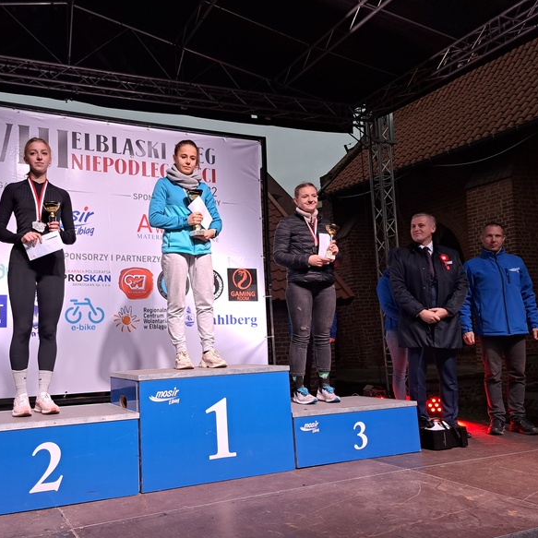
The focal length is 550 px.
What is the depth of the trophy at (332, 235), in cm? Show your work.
Edges: (332, 223), (332, 260)
Actual size ≈ 27.7 cm
Size in the image = 260 - 223 = 37 px
Distance from the camera = focal length * actual size / size in the image = 550 * 27.7 / 37 = 411.8 cm
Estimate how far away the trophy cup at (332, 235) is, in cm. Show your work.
Edges: (332, 223), (331, 260)
Actual size ≈ 27.9 cm
Size in the image = sqrt((332 - 331)^2 + (260 - 223)^2) = 37 px
Distance from the camera = focal length * actual size / size in the image = 550 * 27.9 / 37 = 414.7 cm
